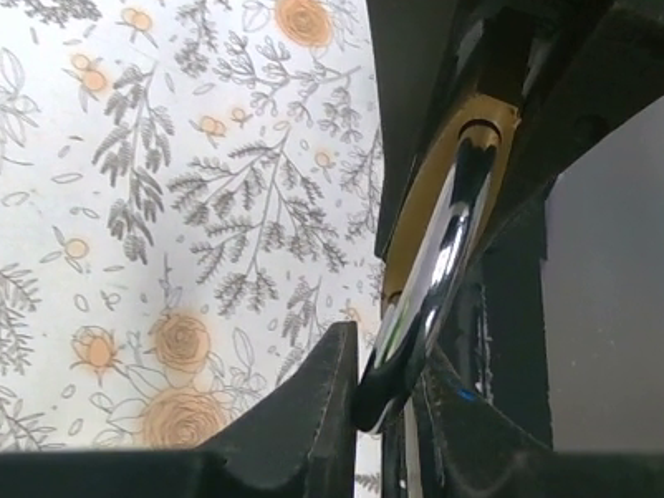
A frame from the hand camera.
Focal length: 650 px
The camera sees point (639,335) at a depth of 498 millimeters.
Seen from the camera, point (100,111) lies at a depth of 332 millimeters.
Relative to the camera, point (45,353) sits at a depth of 287 millimeters.
The distance separating point (639,335) and point (45,353) is roughly 425 millimeters.
The photo places point (48,116) at a depth of 319 millimeters.
distance from point (373,497) to point (48,116) is roughly 250 millimeters
Seen from the camera, point (57,101) lies at a depth of 323 millimeters.
The depth of point (373,497) is 342 millimeters.
